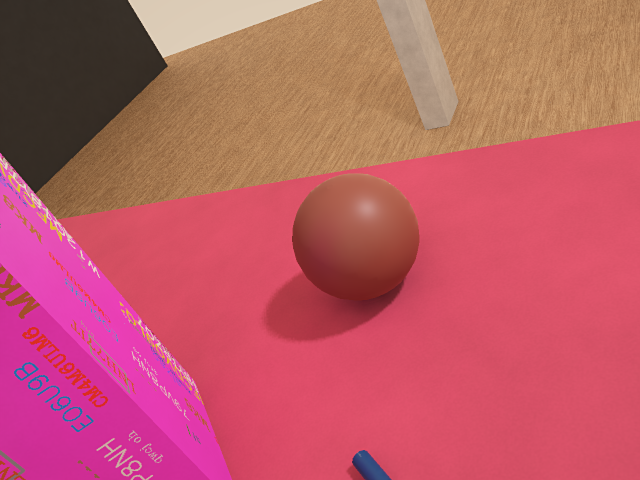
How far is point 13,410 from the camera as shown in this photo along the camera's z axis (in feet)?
0.39

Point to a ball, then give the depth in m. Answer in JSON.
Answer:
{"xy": [355, 236], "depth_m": 0.176}

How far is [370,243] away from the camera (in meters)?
0.18

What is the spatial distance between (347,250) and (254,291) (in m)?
0.07

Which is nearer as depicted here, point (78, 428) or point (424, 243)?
point (78, 428)

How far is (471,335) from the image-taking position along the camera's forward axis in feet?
0.56

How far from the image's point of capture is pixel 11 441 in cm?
12.0

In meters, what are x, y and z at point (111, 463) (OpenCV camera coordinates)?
(-0.047, 0.051, 0.132)

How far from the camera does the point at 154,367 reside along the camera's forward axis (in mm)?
166

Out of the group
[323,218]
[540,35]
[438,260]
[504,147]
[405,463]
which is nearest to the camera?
[405,463]

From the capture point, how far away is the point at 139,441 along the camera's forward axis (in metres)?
0.13

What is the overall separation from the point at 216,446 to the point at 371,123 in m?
2.50

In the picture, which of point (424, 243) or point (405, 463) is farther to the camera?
point (424, 243)

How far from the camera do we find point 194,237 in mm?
298

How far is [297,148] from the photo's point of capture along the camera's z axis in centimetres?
272.6

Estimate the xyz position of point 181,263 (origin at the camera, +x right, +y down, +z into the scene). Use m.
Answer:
(-0.067, 0.011, 0.283)

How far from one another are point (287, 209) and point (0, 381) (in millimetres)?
176
